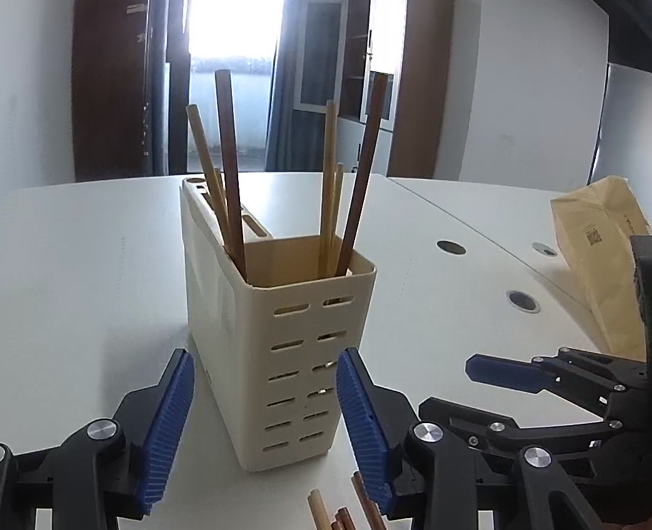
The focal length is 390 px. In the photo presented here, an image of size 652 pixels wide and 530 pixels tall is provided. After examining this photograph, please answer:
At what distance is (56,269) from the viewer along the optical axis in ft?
1.46

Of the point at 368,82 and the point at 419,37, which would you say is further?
the point at 368,82

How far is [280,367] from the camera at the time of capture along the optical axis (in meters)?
0.21

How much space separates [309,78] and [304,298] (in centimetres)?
309.8

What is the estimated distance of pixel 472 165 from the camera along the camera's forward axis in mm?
2313

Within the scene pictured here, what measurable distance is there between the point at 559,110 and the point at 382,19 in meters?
1.47

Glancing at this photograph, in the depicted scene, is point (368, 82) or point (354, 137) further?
point (354, 137)

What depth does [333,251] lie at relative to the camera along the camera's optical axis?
23.9 cm

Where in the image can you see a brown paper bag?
[602, 254]

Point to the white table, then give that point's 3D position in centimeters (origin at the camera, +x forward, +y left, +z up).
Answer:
(9,322), at (32.9, 36.3, -6.8)

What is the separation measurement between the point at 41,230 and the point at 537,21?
9.722 ft

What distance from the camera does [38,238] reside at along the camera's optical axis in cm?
51.8

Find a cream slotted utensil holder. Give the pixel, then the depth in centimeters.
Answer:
(296, 304), 19.2 centimeters

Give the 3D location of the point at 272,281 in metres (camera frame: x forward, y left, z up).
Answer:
(0.238, 0.033, -0.010)

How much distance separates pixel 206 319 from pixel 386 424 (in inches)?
8.96

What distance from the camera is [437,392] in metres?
0.36

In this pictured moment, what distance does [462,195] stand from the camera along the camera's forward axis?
3.494 feet

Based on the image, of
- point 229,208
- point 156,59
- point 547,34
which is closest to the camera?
point 229,208

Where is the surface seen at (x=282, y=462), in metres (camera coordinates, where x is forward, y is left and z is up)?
(0.257, 0.028, -0.146)

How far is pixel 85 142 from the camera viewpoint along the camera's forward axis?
184.3cm
